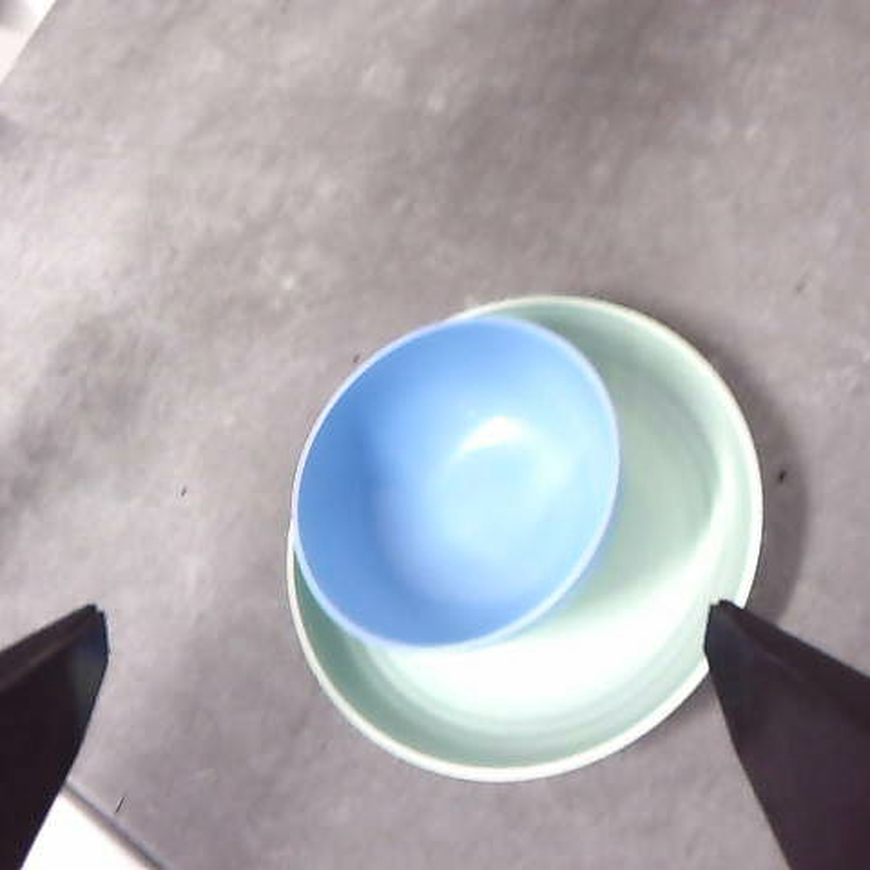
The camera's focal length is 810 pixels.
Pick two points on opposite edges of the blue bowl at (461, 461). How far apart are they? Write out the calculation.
Actual size ≈ 12.8 cm
Edge pixels: (455, 321), (455, 644)
Size in pixels = 644 - 321 = 323 px
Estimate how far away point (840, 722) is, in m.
0.089
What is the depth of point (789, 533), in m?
0.300
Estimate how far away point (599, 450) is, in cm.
31.9
